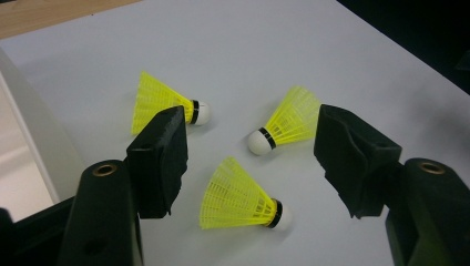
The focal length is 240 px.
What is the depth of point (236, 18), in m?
0.382
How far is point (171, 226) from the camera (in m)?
0.217
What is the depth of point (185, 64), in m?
0.315
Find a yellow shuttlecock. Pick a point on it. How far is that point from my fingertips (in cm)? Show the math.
Where the fingertips would meet: at (256, 137), depth ≈ 11.2 cm
Yellow shuttlecock: at (289, 128), depth ≈ 25.1 cm
Forward = object depth - fingertip depth = 25.1 - 11.2 = 13.9 cm
Right of the fingertips ≈ 4.7 cm
Down from the fingertips ≈ -0.7 cm
Distance = sqrt(forward^2 + right^2 + down^2) = sqrt(13.9^2 + 4.7^2 + (-0.7)^2) = 14.7 cm
